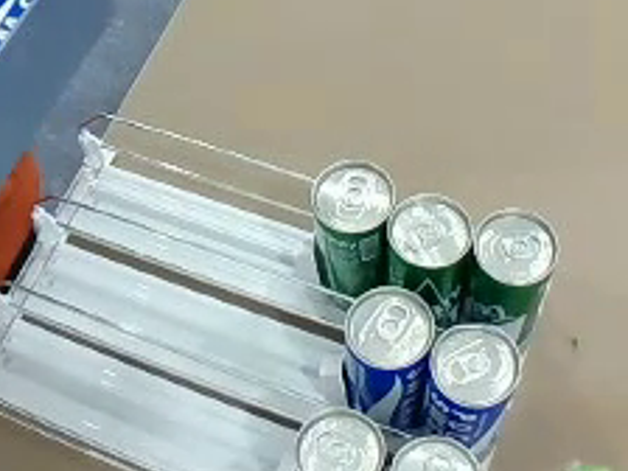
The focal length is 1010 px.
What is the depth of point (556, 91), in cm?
82.4
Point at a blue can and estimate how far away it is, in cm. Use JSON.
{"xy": [388, 329], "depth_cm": 57.0}
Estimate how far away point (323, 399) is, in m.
0.690
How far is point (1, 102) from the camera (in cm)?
53.1
